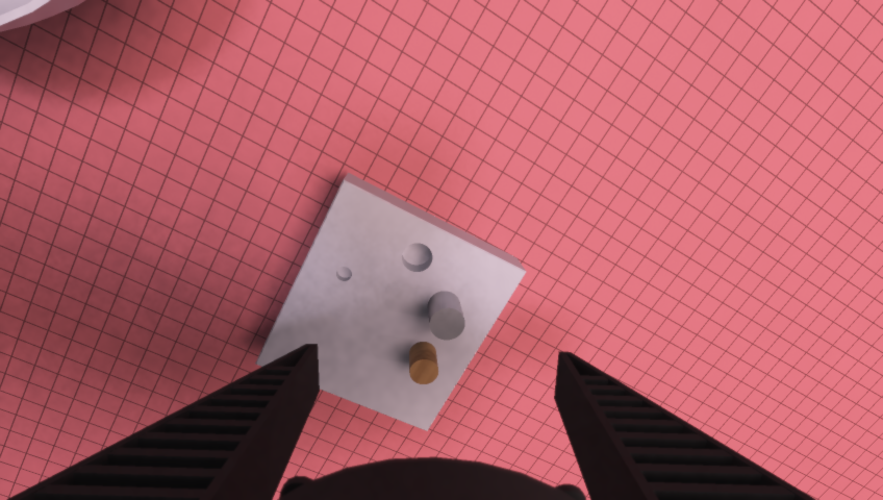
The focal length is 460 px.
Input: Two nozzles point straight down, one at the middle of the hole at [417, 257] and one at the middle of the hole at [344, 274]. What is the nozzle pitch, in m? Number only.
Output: 0.027
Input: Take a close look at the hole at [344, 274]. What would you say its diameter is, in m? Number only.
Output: 0.006
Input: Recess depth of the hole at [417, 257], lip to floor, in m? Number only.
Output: 0.008
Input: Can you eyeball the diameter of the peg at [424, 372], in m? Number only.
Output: 0.011
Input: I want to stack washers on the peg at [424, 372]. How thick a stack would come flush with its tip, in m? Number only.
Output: 0.013
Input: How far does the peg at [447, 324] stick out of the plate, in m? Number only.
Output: 0.015
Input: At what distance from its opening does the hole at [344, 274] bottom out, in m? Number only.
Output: 0.003
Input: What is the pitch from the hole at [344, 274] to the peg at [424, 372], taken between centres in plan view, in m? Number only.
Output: 0.044
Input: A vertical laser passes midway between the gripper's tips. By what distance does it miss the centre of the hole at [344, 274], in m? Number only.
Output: 0.034
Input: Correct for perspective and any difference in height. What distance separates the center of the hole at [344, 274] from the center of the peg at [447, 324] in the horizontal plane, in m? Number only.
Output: 0.039
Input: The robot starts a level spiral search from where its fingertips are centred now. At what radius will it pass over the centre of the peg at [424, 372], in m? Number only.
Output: 0.021
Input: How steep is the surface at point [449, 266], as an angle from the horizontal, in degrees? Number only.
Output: 0
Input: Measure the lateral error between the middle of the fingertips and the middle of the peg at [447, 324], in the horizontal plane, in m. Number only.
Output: 0.006
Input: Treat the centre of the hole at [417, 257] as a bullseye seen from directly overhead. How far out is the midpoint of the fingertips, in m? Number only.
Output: 0.019
